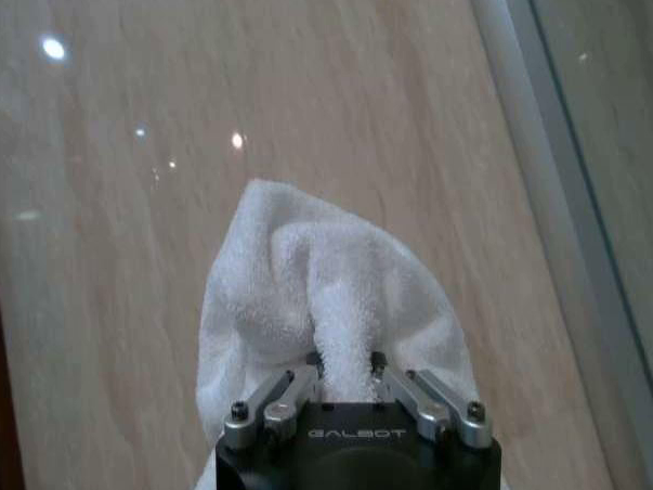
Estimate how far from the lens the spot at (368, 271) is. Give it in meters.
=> 0.197
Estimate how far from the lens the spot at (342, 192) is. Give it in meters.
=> 0.258
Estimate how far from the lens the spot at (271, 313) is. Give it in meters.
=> 0.187
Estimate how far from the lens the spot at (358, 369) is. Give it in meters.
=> 0.173
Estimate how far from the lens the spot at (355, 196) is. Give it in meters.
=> 0.257
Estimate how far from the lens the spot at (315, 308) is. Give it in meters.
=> 0.191
